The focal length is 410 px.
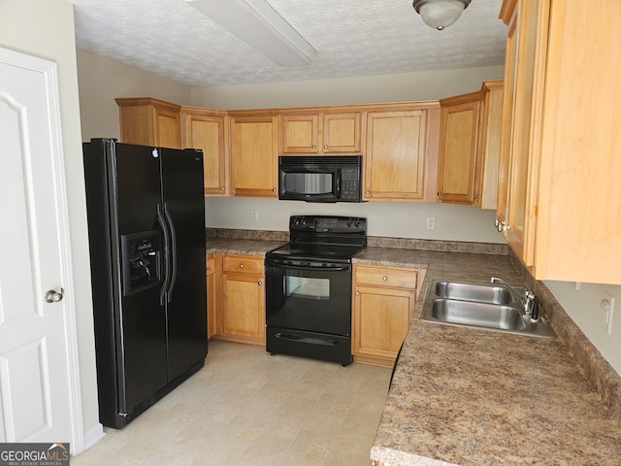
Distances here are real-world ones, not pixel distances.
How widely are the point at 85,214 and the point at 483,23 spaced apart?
98.1 inches

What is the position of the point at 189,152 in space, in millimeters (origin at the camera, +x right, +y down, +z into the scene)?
(-867, -574, 2936)

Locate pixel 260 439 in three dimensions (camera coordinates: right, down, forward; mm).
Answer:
(-294, 1215, 2410)

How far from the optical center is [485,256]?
3.37 metres

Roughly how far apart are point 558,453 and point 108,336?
7.52ft

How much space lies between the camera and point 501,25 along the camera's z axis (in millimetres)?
2369

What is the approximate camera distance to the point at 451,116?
3109 millimetres

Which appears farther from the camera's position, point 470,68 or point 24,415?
point 470,68

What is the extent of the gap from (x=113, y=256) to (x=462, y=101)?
8.47ft

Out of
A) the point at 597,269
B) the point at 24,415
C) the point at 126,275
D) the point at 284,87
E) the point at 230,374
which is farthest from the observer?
the point at 284,87

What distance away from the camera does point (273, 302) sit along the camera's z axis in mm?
3482

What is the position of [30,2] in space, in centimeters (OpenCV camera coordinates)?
(-130, -107, 190)

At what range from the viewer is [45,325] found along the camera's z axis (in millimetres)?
2049

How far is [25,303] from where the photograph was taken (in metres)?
1.95

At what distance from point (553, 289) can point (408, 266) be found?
1245mm

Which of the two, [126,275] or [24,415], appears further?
[126,275]

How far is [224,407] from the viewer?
2.74 meters

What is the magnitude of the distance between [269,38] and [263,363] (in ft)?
8.02

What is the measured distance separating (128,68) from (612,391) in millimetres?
3662

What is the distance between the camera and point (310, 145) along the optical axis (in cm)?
355

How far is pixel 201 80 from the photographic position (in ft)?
12.6

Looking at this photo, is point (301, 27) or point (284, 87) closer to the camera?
point (301, 27)

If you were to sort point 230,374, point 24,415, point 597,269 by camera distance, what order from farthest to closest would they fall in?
point 230,374 > point 24,415 > point 597,269
